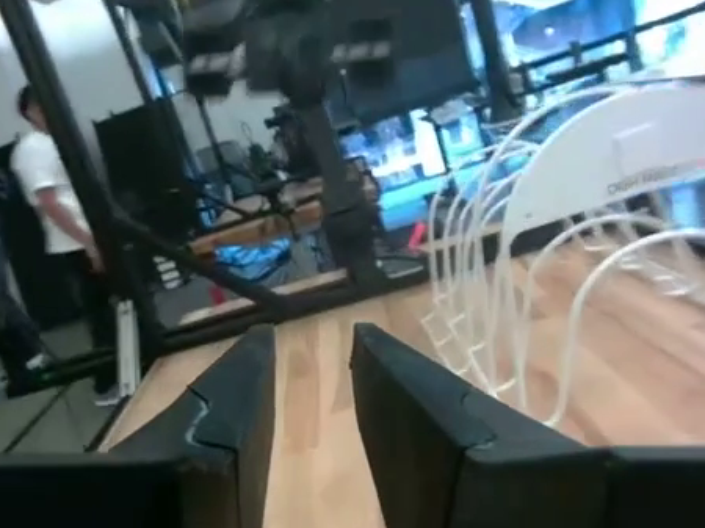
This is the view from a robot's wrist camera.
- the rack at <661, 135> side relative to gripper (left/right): right
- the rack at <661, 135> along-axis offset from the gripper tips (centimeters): 21.5
